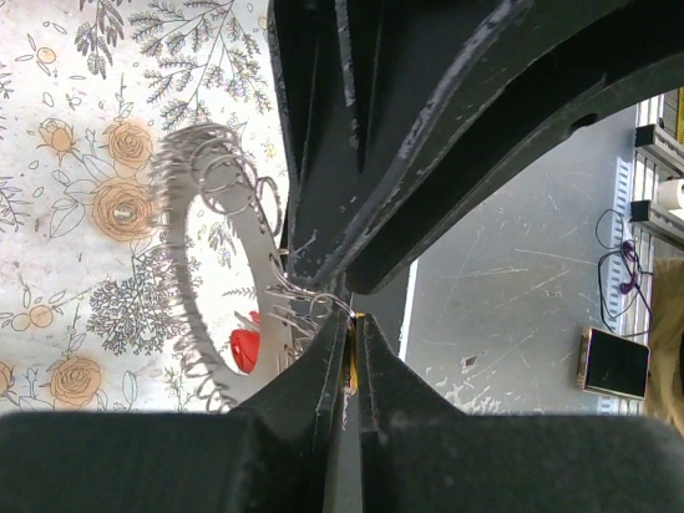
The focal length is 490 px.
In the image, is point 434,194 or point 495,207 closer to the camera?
point 434,194

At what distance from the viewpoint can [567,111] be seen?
11.5cm

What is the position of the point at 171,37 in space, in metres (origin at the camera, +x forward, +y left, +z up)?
(0.327, 0.114, 0.146)

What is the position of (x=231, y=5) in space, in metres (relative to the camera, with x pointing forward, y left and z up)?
(0.350, 0.080, 0.181)

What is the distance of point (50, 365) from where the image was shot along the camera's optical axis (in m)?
0.284

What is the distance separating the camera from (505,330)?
0.504m

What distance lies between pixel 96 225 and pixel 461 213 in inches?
9.64

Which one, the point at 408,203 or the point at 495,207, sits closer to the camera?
the point at 408,203

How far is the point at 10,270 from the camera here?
0.275 metres

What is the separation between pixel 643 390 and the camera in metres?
0.647

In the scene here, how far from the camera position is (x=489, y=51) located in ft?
0.293

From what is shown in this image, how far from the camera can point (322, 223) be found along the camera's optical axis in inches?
4.99

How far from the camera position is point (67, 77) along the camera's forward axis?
293mm

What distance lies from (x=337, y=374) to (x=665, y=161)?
795 mm

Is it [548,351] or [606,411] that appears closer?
[548,351]

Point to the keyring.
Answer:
[213,275]

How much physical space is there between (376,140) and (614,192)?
63.9 cm

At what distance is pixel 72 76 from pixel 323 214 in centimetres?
24.9
